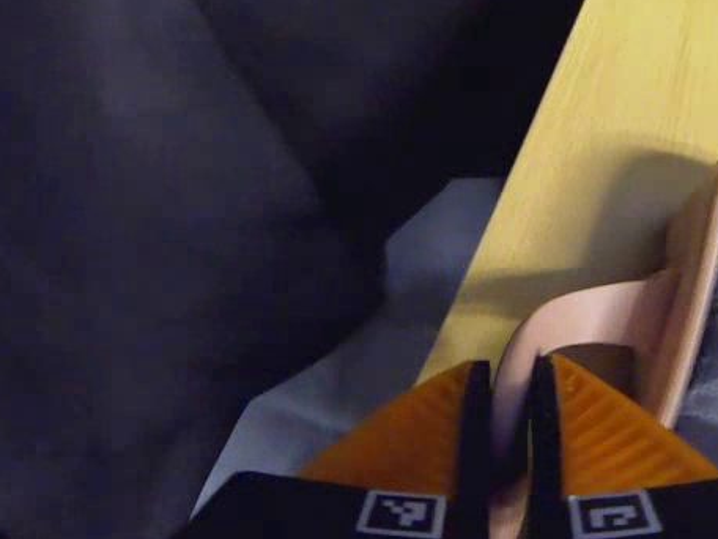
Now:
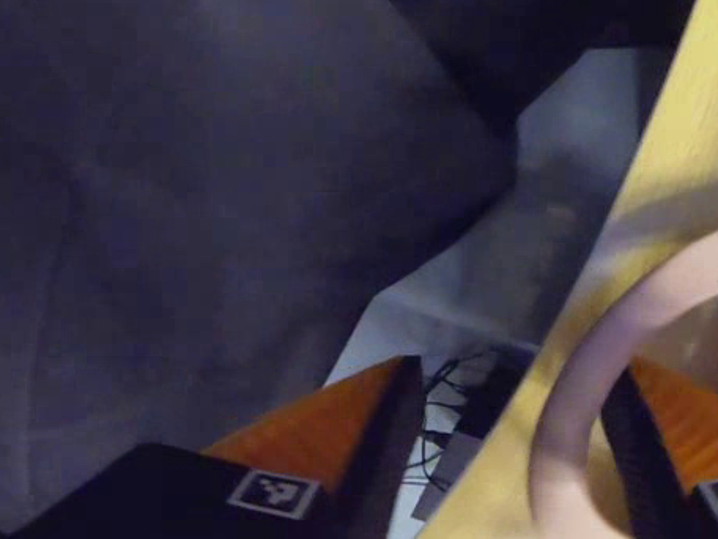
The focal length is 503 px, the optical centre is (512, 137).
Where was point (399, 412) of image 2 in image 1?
on the gripper
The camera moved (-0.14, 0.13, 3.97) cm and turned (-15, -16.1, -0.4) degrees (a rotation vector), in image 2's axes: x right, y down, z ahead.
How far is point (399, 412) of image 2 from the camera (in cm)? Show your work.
Match in image 1: it moves with the camera, so can't triangulate
Depth by eye ~ 10.8 cm
